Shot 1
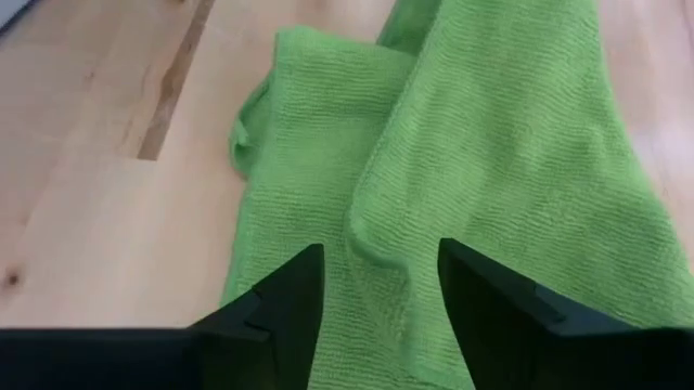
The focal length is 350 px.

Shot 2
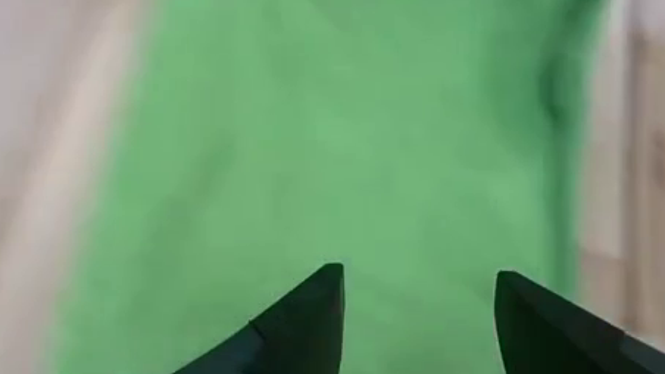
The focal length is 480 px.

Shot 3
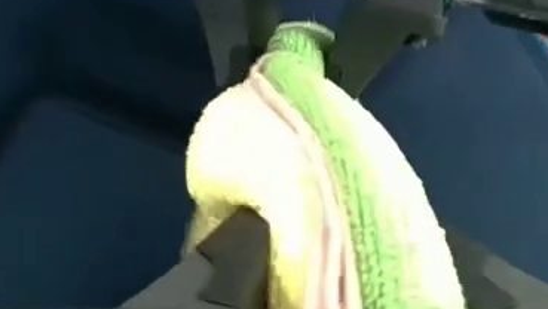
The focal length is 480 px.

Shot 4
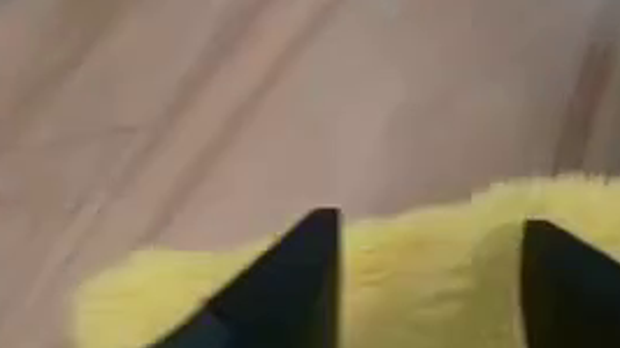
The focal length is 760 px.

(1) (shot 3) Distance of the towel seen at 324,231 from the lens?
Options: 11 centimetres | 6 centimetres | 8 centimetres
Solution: 8 centimetres
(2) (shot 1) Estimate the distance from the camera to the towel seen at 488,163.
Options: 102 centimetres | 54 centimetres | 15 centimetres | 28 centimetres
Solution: 15 centimetres
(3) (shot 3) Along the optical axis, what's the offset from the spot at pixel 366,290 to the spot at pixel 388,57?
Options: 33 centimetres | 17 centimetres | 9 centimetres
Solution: 9 centimetres
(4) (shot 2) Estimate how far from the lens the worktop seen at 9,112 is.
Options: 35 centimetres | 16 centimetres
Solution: 16 centimetres
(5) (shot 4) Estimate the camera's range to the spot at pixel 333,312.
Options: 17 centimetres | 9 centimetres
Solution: 9 centimetres
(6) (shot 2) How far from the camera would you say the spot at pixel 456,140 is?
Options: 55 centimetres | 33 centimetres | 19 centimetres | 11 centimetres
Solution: 19 centimetres
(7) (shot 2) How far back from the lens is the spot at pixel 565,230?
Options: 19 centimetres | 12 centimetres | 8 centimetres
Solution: 19 centimetres
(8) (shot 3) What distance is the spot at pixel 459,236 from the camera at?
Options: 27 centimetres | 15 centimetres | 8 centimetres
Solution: 8 centimetres
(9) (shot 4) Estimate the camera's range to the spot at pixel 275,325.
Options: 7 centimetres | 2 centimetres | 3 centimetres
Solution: 7 centimetres
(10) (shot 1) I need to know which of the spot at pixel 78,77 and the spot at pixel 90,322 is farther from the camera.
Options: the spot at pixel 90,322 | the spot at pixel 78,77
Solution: the spot at pixel 78,77
